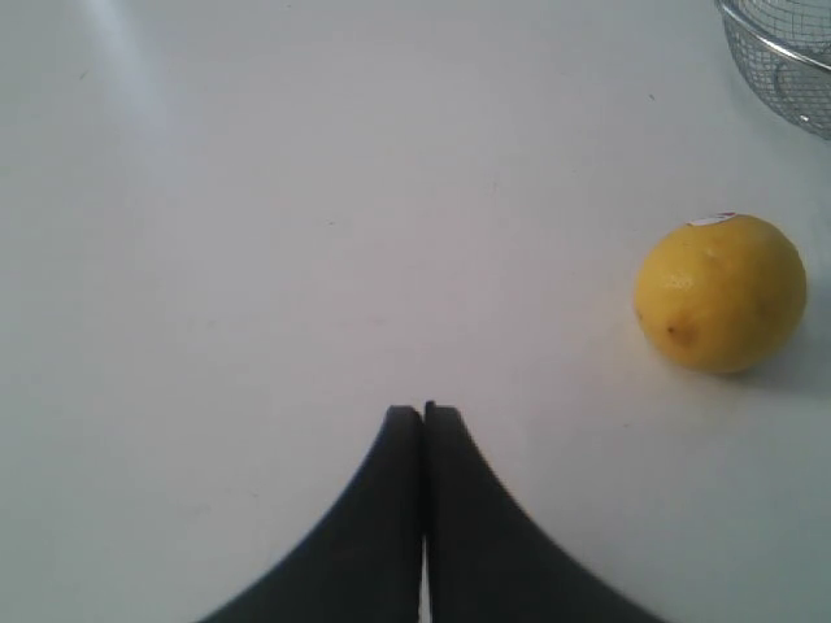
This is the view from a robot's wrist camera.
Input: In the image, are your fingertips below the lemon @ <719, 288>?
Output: Yes.
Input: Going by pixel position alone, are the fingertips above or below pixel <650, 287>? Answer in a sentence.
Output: The fingertips appear below pixel <650, 287> in the shot.
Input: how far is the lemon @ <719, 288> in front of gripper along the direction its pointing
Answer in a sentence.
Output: Along where the gripper points, the separation between its tips and the lemon @ <719, 288> is 10.1 centimeters.
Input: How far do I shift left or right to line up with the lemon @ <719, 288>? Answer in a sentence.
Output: The horizontal offset in the image from the tool tip to the lemon @ <719, 288> is 10.1 centimeters right.
